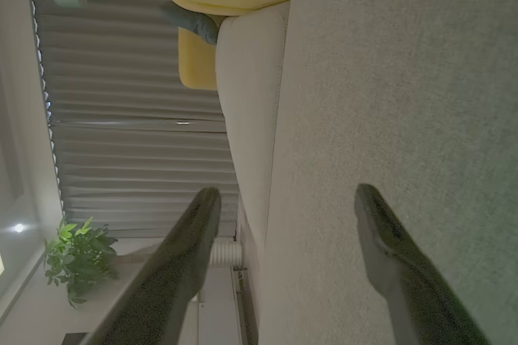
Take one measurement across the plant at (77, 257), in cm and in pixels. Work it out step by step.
Real size ≈ 70.7 cm
Opposite edges: (48, 280), (108, 233)
Apparent size = √((108 - 48)² + (280 - 233)²) = 76 px
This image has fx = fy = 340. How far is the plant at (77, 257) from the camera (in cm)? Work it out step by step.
Depth = focal length · real size / apparent size = 340 · 70.7 / 76 = 316.3 cm
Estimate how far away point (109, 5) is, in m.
3.244
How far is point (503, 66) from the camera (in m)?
0.109
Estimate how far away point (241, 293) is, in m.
3.239
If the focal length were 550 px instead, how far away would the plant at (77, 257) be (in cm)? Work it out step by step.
Depth = focal length · real size / apparent size = 550 · 70.7 / 76 = 511.6 cm
